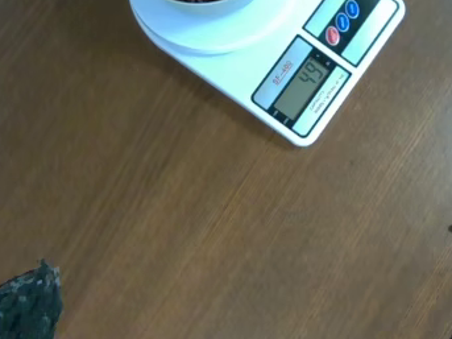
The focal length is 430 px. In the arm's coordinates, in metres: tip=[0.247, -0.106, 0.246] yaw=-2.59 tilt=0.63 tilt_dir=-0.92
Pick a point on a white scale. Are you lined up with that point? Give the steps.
White scale: at (283, 53)
Going straight down, the gripper lands at: (286, 242)
Error right in the image ≈ -0.002 m
Error up in the image ≈ 0.153 m
Image right, in the arm's axes = (cos(yaw), sin(yaw)) = (cos(-2.59), sin(-2.59)) = (-0.852, -0.524)
Image up, in the arm's axes = (-sin(yaw), cos(yaw)) = (0.524, -0.852)
Move = error right · image right + error up · image up = -0.002 · (-0.852, -0.524) + 0.153 · (0.524, -0.852) = (0.082, -0.129) m
New position = tip + move = (0.247, -0.106) + (0.082, -0.129) = (0.329, -0.235) m
Distance to move = √(0.082² + (-0.129)²) = 0.153 m
Lined up (within 0.02 m)? 0.153 ≥ 0.02, so no
